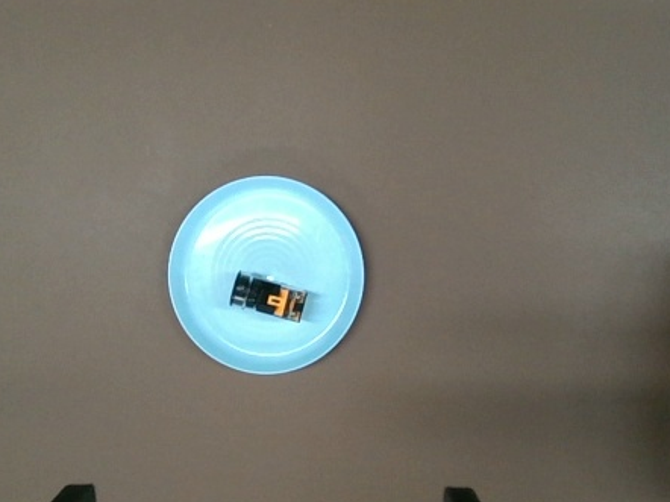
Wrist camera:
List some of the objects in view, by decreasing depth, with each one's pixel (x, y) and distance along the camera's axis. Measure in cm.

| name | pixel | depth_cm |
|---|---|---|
| light blue plate | [287, 231] | 55.9 |
| black battery | [264, 296] | 53.4 |

